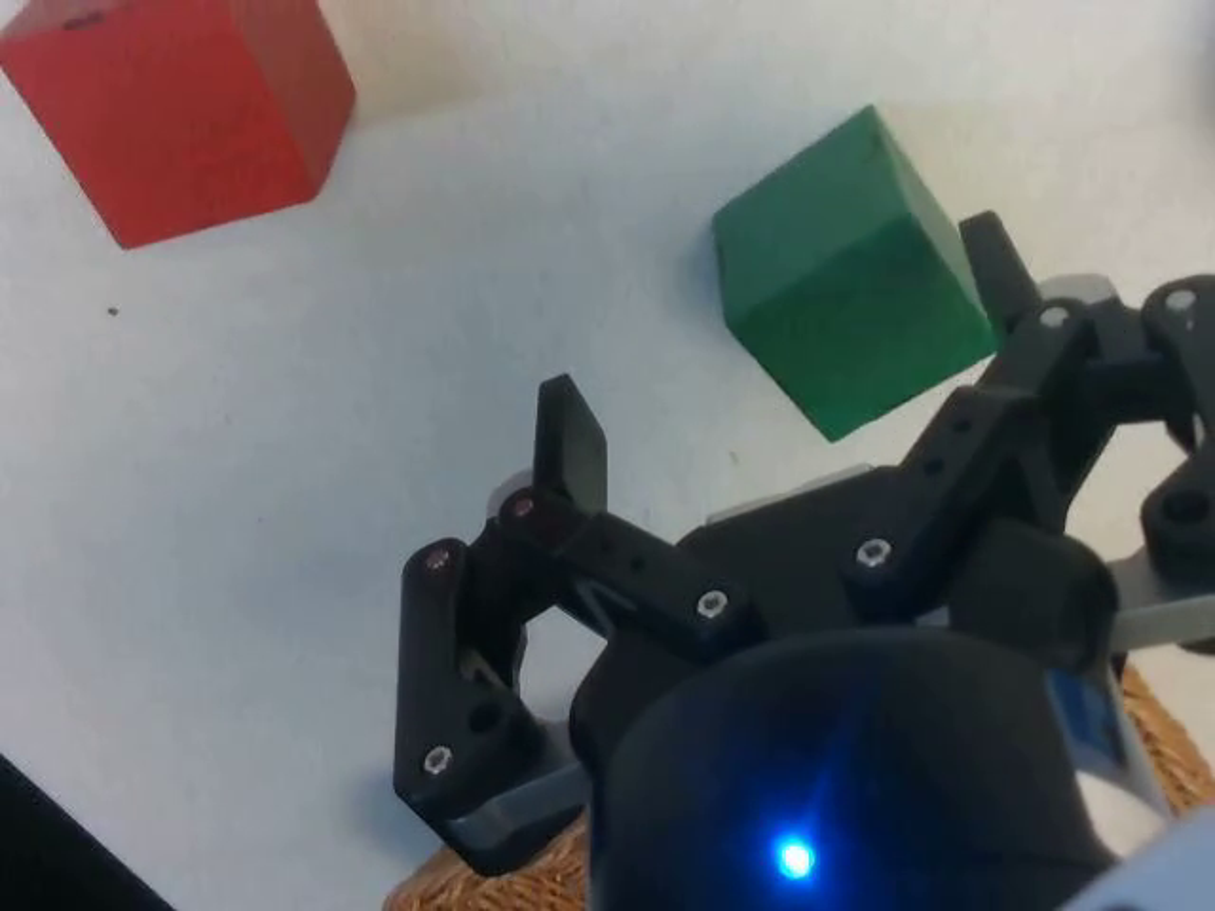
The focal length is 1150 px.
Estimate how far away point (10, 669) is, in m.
0.441
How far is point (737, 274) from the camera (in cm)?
27.8
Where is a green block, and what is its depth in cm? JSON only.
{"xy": [855, 272], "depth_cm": 25.7}
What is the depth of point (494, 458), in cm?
36.7
